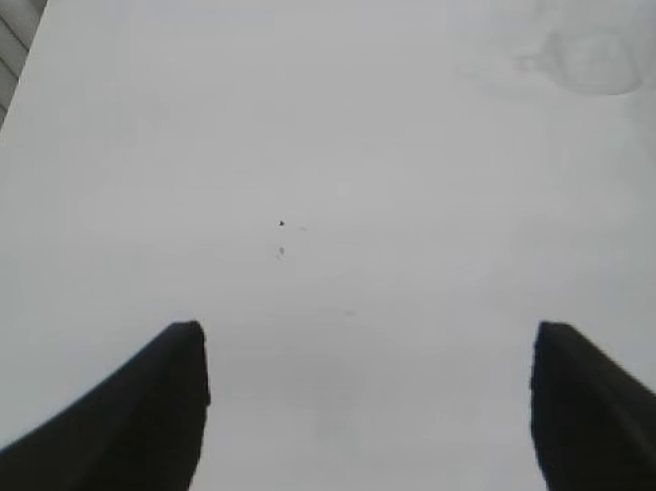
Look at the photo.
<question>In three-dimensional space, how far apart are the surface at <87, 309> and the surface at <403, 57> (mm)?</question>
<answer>Approx. 262 millimeters</answer>
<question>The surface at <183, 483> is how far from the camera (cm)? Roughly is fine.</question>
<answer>Approx. 11 centimeters</answer>
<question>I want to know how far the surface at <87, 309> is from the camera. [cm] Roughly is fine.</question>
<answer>Approx. 40 centimeters</answer>
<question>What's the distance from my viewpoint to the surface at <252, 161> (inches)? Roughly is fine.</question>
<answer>Approx. 18 inches</answer>
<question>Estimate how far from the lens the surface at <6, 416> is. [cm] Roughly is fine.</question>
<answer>Approx. 38 centimeters</answer>
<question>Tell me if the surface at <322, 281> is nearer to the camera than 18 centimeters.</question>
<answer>No</answer>
